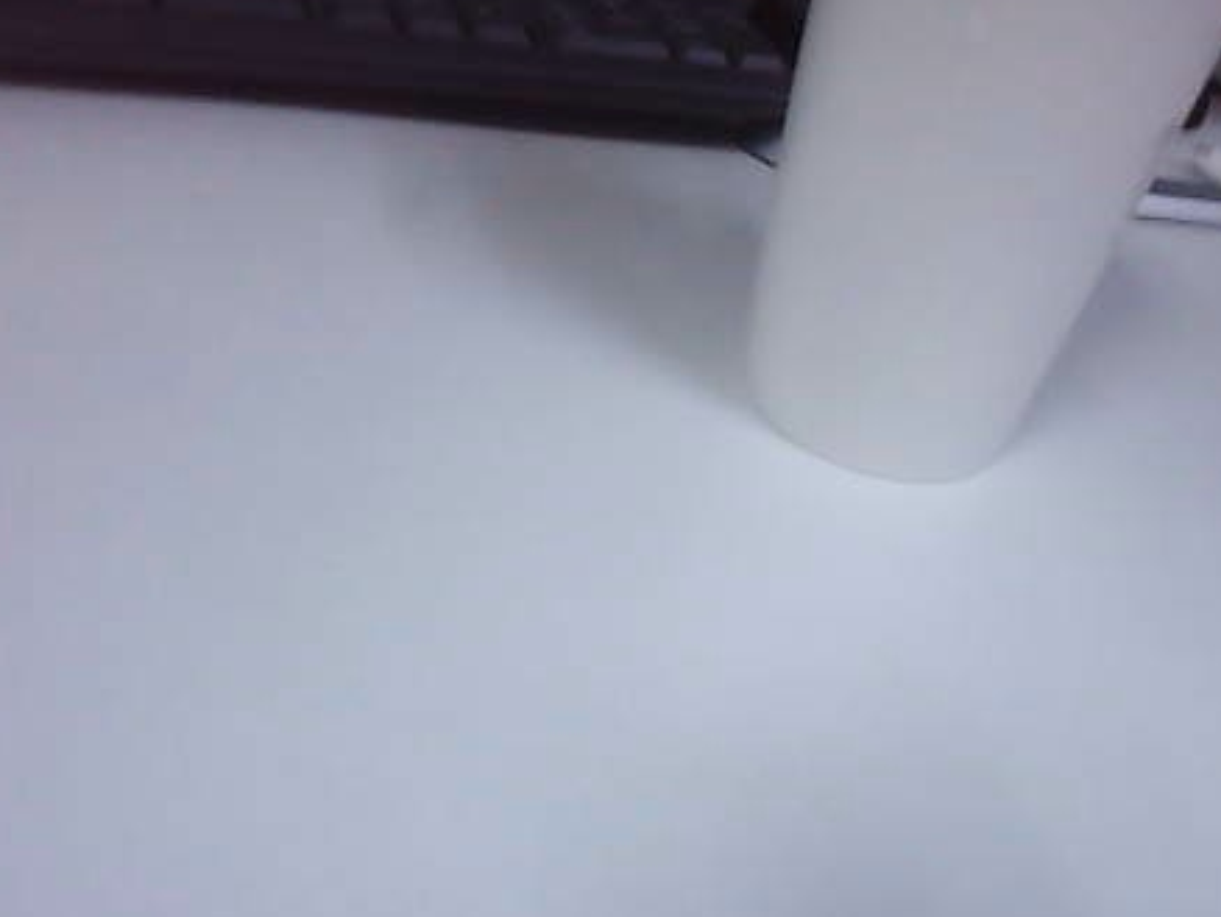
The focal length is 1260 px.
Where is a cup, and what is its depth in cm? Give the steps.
Pixel: (949, 227)
Edge pixels: (776, 171), (1118, 236)
Apparent size = √((1118 - 776)² + (236 - 171)²) = 348 px
Real size ≈ 7.4 cm
Depth = focal length × real size / apparent size = 1260 × 7.4 / 348 = 26.8 cm
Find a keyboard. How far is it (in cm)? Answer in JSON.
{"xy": [394, 32], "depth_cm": 34.4}
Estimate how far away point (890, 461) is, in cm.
28.8
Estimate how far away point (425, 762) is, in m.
0.199
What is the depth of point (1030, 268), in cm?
25.3
